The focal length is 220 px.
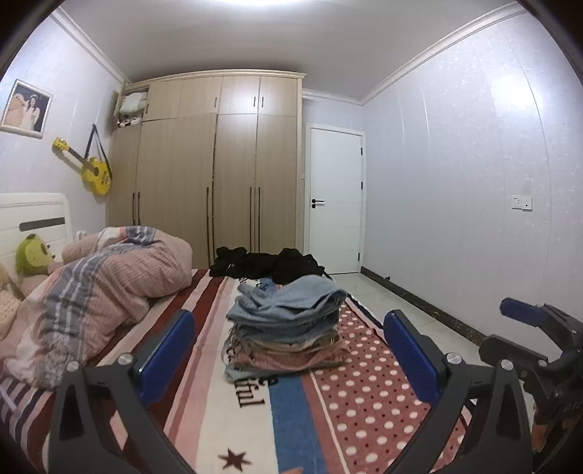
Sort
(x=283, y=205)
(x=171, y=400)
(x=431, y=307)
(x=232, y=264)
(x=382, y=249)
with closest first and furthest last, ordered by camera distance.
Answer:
1. (x=171, y=400)
2. (x=232, y=264)
3. (x=431, y=307)
4. (x=283, y=205)
5. (x=382, y=249)

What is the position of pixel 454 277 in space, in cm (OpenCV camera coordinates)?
(136.4, 26.2, 147.9)

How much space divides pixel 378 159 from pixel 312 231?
128.9cm

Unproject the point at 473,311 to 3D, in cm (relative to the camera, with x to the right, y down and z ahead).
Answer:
(141.8, 50.8, 124.5)

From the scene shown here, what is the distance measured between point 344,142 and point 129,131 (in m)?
2.721

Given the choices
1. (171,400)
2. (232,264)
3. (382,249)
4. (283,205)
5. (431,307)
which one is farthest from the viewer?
(382,249)

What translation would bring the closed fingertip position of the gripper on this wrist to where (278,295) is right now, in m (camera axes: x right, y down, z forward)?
(-0.034, 0.105, 0.483)

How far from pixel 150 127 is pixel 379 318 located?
115.15 inches

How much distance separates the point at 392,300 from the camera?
212.9 cm

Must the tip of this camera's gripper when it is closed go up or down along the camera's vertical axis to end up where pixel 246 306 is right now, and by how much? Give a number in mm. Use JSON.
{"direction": "down", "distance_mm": 100}

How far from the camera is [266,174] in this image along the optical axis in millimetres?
2118

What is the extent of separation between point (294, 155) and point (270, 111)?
0.548 metres

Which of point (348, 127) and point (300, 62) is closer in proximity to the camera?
point (300, 62)

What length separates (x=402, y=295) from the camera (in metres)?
2.155

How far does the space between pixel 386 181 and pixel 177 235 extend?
2401 mm

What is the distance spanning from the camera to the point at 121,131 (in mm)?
1701

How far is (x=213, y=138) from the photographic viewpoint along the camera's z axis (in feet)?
6.363

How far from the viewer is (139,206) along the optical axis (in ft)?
6.195

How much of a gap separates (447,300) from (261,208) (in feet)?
6.389

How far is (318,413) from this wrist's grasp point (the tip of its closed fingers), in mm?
377

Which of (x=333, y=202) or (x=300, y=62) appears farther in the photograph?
(x=333, y=202)

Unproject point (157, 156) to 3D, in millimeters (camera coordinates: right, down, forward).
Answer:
(-1351, -899, 1844)

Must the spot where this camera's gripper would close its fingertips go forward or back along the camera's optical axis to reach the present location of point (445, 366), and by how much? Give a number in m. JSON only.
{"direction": "back", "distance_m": 0.072}

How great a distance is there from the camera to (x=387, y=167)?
2.390 metres

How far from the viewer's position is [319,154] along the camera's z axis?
107.86 inches

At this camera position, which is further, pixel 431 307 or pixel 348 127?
pixel 348 127

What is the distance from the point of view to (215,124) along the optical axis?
1.920 metres
